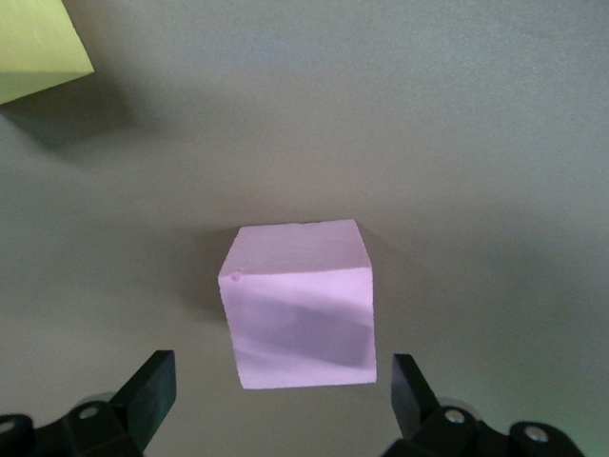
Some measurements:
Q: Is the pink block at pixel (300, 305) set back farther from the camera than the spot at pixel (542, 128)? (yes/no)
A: no
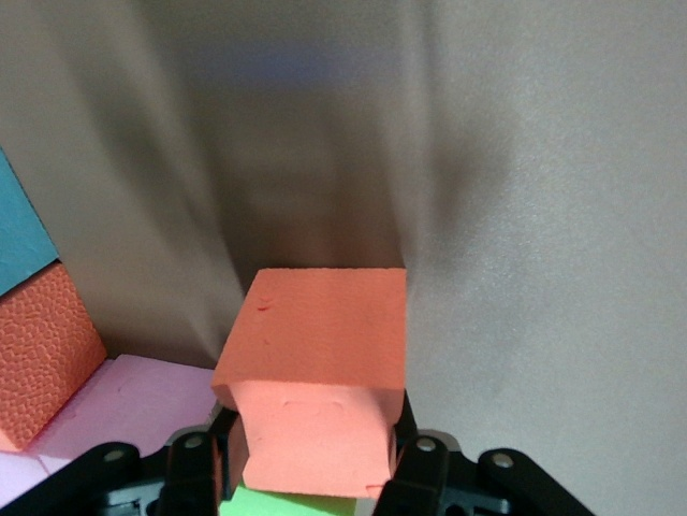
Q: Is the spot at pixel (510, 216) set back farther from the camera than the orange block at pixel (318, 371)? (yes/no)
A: yes
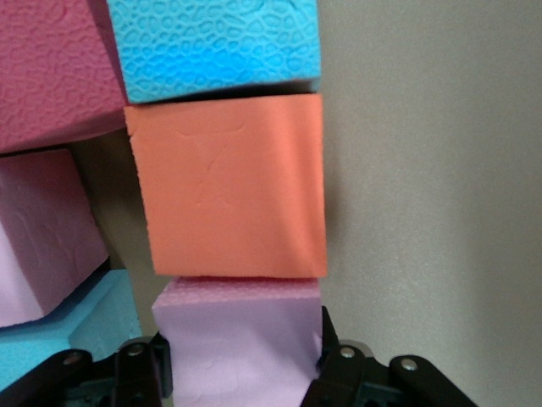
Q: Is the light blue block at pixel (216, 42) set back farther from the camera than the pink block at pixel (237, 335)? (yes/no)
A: no
